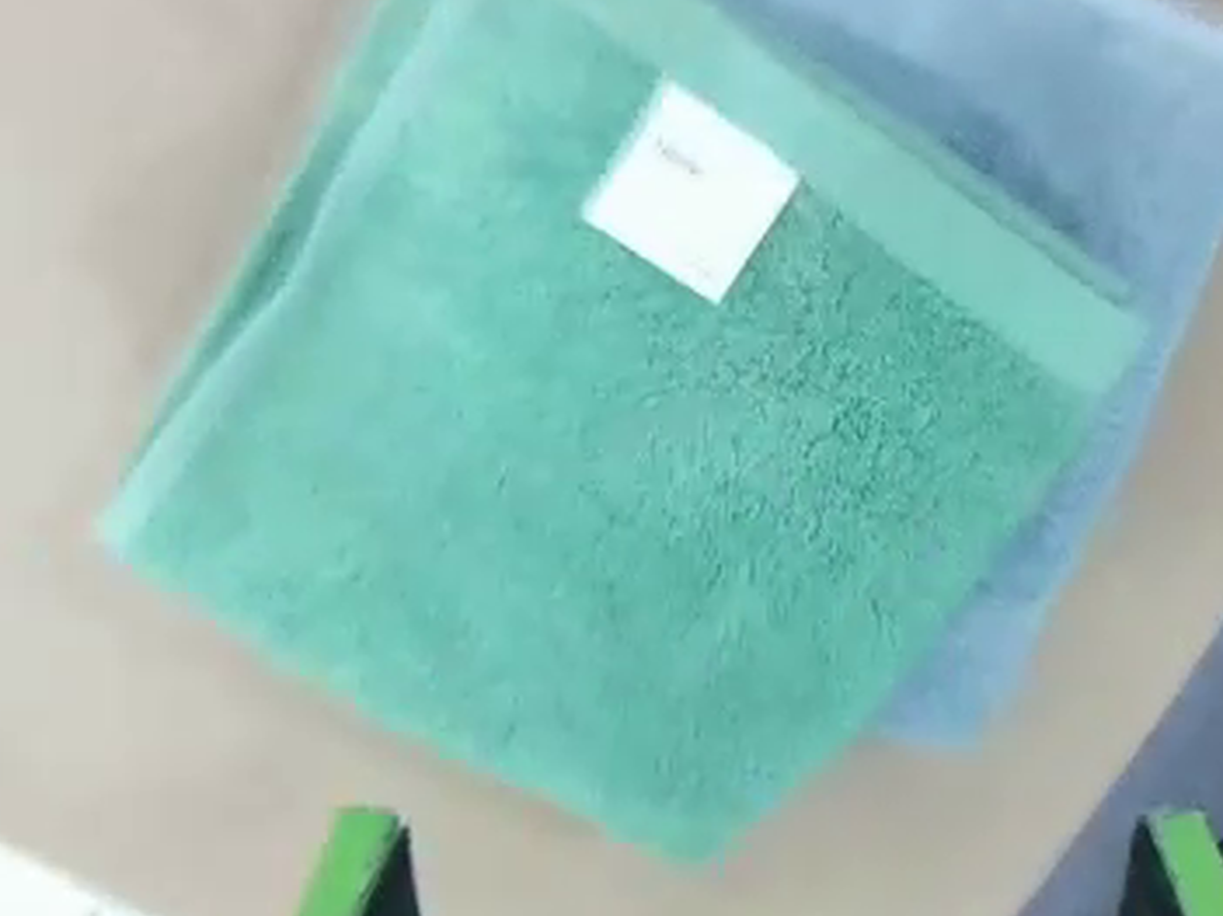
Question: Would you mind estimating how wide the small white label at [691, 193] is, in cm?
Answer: roughly 3.3 cm

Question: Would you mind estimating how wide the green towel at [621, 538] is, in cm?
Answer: roughly 16.6 cm

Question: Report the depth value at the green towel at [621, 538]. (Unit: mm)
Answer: 260 mm.

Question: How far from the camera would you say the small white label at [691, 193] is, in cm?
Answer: The small white label at [691, 193] sits about 24.6 cm away.

